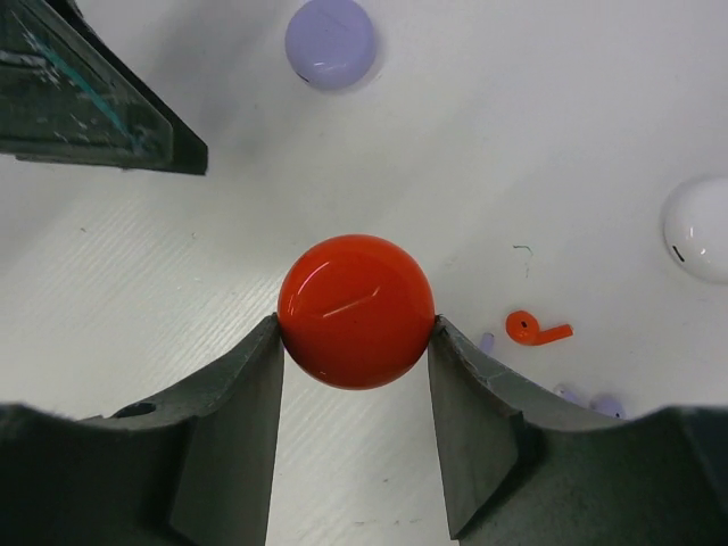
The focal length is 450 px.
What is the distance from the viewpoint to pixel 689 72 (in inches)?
9.07

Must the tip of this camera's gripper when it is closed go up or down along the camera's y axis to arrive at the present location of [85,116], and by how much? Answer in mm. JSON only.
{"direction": "up", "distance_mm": 59}

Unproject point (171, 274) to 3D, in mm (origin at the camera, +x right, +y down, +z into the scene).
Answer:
(-107, 0, 245)

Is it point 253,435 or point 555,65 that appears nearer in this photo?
point 253,435

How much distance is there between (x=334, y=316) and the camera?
130mm

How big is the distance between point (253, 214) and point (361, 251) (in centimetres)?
13.1

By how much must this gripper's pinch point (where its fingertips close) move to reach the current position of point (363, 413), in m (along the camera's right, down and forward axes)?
(0.002, 0.054, 0.076)

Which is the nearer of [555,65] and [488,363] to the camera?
[488,363]

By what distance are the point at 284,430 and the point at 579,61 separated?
0.251 meters

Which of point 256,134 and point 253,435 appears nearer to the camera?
point 253,435

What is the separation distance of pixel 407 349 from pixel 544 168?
15.0 centimetres

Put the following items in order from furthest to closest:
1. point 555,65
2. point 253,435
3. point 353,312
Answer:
point 555,65
point 353,312
point 253,435

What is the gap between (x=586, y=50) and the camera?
0.779 feet

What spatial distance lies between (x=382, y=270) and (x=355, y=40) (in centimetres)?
15.7

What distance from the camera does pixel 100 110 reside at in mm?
119

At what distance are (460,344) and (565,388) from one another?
0.133 m

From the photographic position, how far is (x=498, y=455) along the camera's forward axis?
2.75 inches

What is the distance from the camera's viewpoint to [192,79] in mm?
258

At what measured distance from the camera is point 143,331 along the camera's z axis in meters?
0.242

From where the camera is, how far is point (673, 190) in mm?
224

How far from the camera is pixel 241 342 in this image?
116mm

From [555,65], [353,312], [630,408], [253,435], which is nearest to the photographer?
[253,435]

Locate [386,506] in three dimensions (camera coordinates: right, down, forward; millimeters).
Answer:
(11, 115, 219)

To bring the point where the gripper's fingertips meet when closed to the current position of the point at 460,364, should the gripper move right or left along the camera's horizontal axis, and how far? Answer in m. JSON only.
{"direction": "right", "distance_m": 0.023}

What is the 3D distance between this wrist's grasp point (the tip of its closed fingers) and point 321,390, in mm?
93

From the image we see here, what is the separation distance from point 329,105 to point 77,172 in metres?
0.153

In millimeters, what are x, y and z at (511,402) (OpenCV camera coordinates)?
(26, 23, 78)
